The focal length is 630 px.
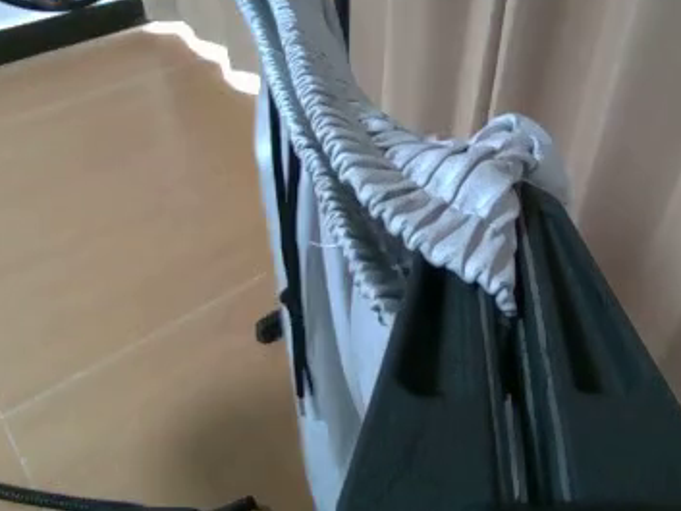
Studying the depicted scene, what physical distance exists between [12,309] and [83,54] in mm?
824

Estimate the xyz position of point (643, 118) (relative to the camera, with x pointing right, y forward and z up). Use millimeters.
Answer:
(367, 707, 167)

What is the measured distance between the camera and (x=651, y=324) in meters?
0.942

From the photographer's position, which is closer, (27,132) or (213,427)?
(213,427)

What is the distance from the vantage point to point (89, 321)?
3.996 ft

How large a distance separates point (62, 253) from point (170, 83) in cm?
55.3

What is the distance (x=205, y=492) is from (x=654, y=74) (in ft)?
2.814

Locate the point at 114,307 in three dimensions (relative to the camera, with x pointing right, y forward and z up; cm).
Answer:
(-40.3, 123.2, -9.3)

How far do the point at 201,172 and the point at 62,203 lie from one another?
28.4 cm

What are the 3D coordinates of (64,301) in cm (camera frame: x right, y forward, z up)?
(-49.6, 125.0, -8.3)

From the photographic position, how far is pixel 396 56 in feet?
3.160

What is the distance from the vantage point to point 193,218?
4.444 feet

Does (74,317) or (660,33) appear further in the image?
(74,317)

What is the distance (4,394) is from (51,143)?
645 millimetres

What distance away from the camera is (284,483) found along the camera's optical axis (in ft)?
3.259

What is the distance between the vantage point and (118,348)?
1.176 m

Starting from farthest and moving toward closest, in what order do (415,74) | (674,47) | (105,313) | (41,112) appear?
1. (41,112)
2. (105,313)
3. (415,74)
4. (674,47)

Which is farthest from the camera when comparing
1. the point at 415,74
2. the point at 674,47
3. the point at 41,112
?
the point at 41,112

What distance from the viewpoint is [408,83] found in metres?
0.970

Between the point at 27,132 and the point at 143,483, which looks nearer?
the point at 143,483

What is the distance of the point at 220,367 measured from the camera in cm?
112.7

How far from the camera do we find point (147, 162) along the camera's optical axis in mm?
1481

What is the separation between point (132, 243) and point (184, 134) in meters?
0.335
